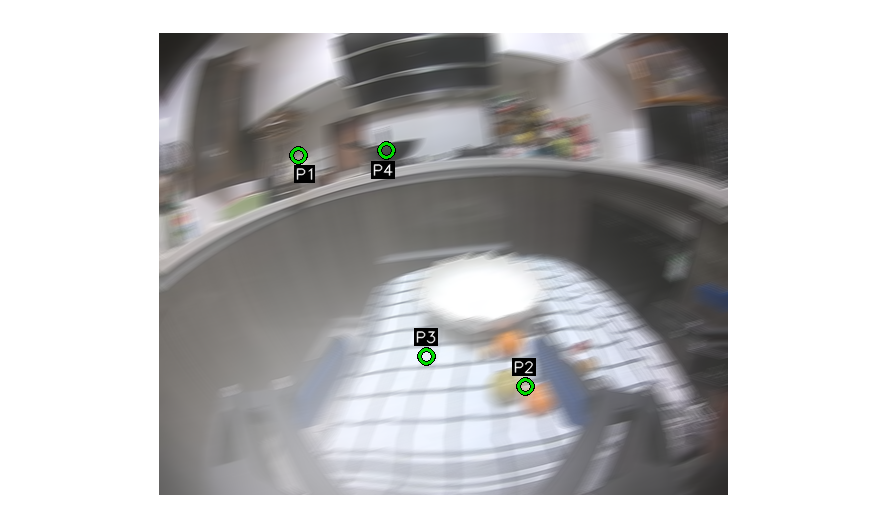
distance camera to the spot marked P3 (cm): 37
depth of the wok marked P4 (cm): 93
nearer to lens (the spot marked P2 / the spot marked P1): spot marked P2
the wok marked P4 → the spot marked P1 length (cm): 87
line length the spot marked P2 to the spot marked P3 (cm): 18
